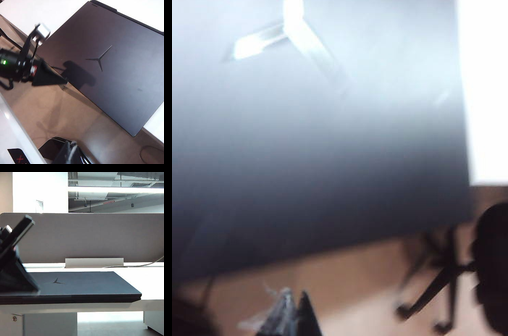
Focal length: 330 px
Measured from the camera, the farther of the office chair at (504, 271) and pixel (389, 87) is the office chair at (504, 271).
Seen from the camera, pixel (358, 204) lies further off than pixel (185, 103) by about 0.056 m.
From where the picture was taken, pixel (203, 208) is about 0.091 m away.
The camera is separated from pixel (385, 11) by 0.177 m.
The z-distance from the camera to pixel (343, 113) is 0.143 m.
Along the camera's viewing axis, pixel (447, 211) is 0.215 m out.
